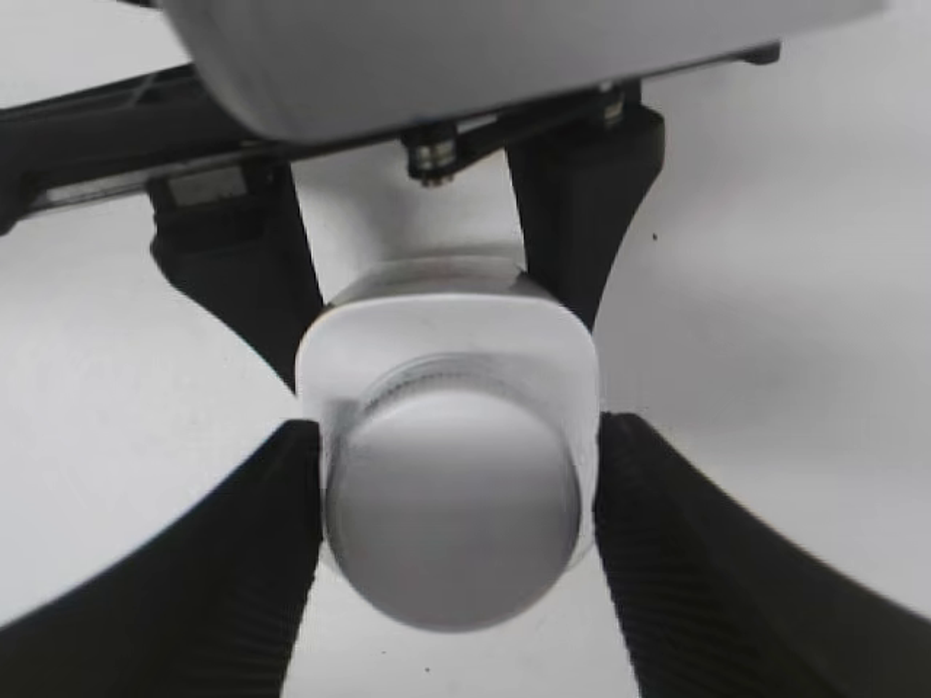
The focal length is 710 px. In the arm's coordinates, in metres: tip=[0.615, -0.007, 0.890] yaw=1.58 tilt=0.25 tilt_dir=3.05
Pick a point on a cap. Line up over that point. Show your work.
Cap: at (451, 509)
Going straight down, the gripper lands at: (462, 472)
Error right in the image ≈ -0.002 m
Error up in the image ≈ 0.001 m
Image right, in the arm's axes = (cos(yaw), sin(yaw)) = (cos(1.58), sin(1.58)) = (-0.009, 1.000)
Image up, in the arm's axes = (-sin(yaw), cos(yaw)) = (-1.000, -0.009)
Move = error right * image right + error up * image up = -0.002 * (-0.009, 1.000) + 0.001 * (-1.000, -0.009) = (-0.001, -0.002) m
Target = tip + move = (0.615, -0.007) + (-0.001, -0.002) = (0.614, -0.009) m
Length of the move = sqrt((-0.001)^2 + (-0.002)^2) = 0.002 m
Lined up to begin with (within 0.02 m)? 0.002 < 0.02, so yes
